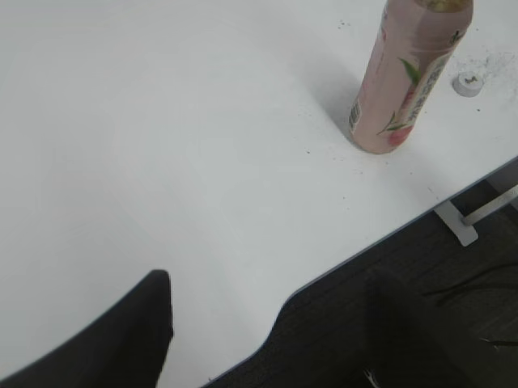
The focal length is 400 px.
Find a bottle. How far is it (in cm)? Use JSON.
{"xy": [422, 31], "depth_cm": 27.2}
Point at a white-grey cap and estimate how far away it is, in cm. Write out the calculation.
Position in the image: (468, 84)
Endpoints: (453, 84), (483, 84)
Apparent size = 483 − 453 = 30 px
Real size ≈ 3.1 cm
Depth = focal length × real size / apparent size = 400 × 3.1 / 30 = 41.3 cm
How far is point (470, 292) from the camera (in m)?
1.10
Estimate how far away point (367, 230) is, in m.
0.35
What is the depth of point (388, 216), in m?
0.35
